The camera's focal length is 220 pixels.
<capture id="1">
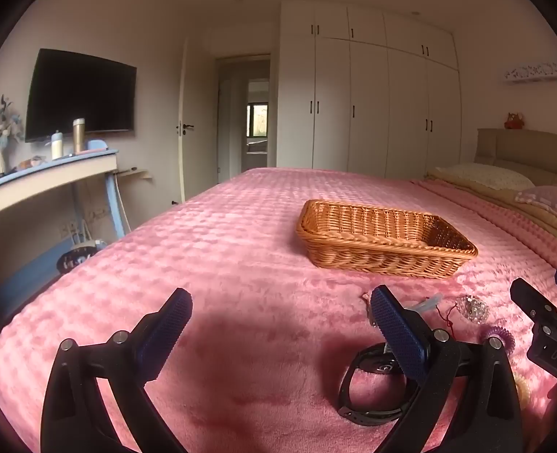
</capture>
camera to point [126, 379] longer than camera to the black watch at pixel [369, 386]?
No.
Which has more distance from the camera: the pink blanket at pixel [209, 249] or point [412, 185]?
Point [412, 185].
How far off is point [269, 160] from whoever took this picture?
About 260.4 cm.
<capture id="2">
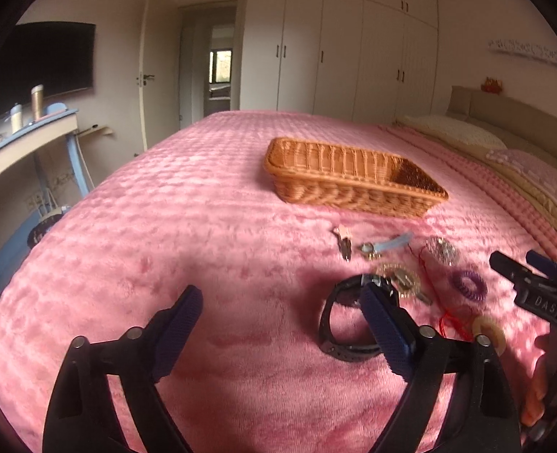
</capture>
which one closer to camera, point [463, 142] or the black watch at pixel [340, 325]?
The black watch at pixel [340, 325].
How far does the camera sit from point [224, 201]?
About 30.5 cm.
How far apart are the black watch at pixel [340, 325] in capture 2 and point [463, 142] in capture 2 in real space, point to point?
About 123.7 cm.
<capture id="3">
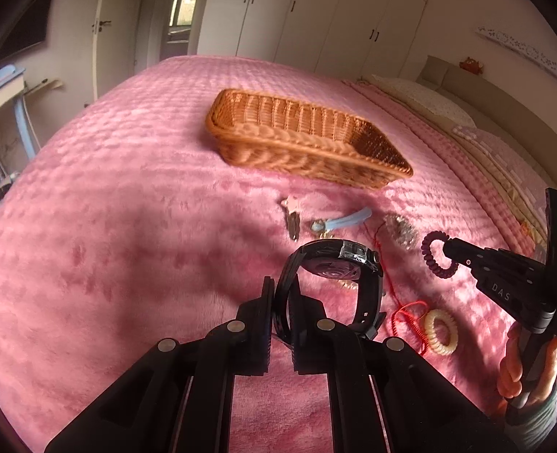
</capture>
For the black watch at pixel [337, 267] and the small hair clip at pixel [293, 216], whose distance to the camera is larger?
The small hair clip.
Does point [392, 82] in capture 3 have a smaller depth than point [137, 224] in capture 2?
No.
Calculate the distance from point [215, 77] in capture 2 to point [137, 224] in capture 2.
About 465.7 cm.
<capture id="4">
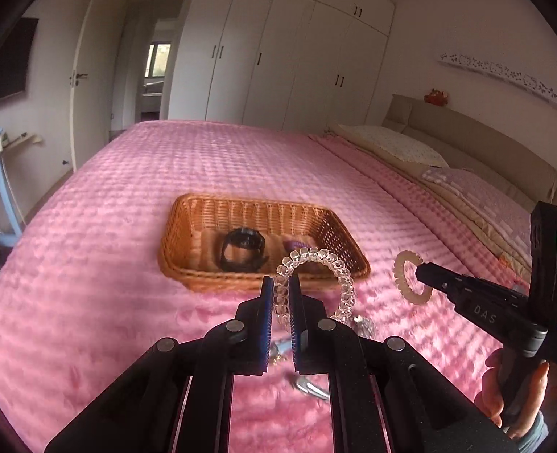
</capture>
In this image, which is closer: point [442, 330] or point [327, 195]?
Point [442, 330].
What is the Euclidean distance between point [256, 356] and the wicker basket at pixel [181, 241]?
About 27.3 cm.
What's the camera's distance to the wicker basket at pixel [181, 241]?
About 30.1 cm.
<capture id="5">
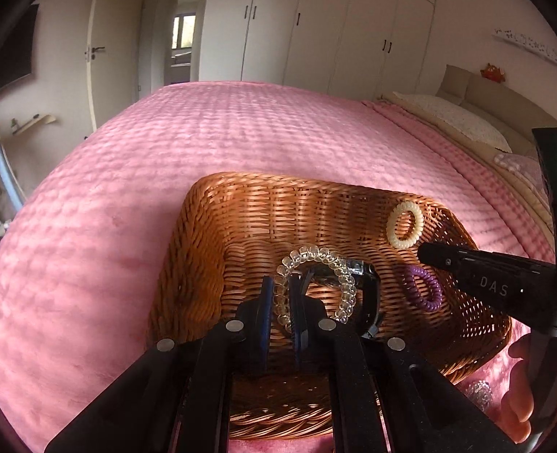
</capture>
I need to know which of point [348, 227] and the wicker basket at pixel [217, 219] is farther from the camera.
Point [348, 227].
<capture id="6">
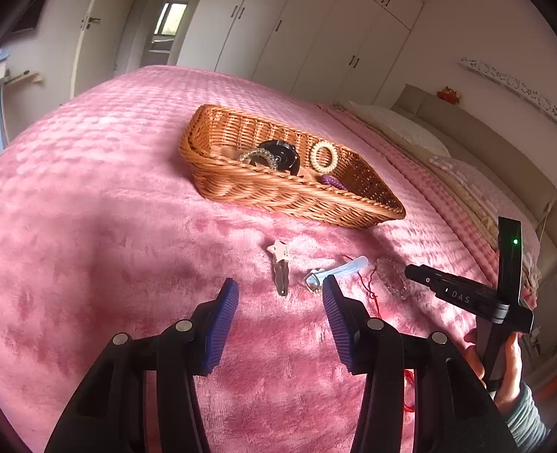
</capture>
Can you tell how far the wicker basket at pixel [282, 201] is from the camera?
About 24.0 cm.
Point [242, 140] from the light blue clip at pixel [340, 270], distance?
About 24.1 cm.
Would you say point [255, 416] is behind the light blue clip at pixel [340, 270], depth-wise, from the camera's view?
No.
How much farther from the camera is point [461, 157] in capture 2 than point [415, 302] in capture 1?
56.0 cm.
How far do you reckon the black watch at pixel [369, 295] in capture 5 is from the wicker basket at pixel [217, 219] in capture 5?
About 13.8 cm.
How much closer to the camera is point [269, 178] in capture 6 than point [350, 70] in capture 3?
158.2 cm.
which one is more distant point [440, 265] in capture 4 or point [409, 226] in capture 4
Point [409, 226] in capture 4.
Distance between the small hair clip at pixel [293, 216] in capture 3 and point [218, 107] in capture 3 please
About 18.0 cm.
